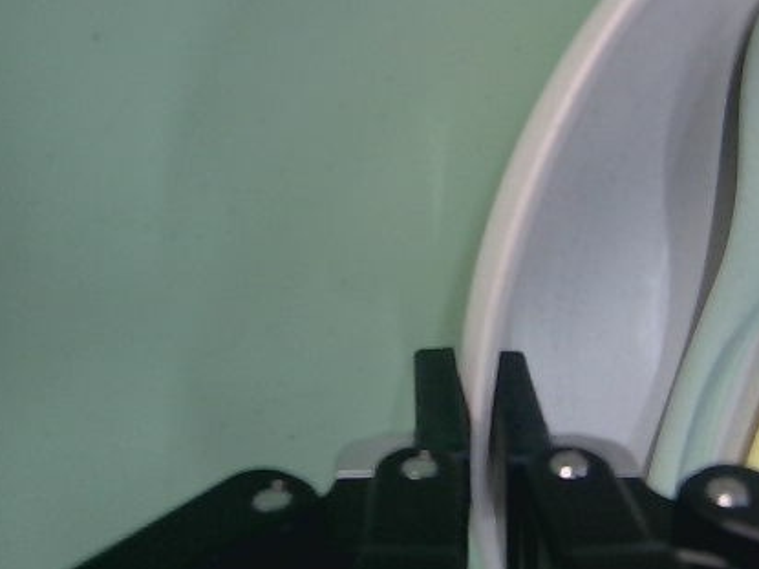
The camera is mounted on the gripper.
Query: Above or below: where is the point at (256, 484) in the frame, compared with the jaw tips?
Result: below
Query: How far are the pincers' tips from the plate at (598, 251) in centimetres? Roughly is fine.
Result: 4
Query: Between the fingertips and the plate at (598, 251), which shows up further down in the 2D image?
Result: the fingertips
